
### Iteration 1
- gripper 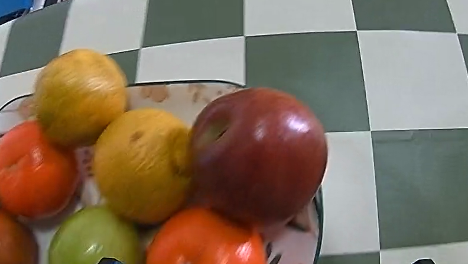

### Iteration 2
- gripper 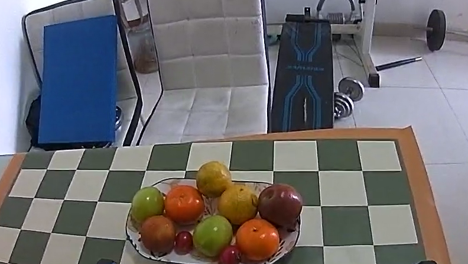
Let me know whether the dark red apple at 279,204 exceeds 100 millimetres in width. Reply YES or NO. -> NO
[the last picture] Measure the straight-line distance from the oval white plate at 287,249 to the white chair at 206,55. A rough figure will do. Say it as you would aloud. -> nine hundred twenty millimetres
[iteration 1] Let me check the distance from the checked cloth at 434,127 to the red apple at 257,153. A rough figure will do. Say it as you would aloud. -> one hundred thirty-eight millimetres
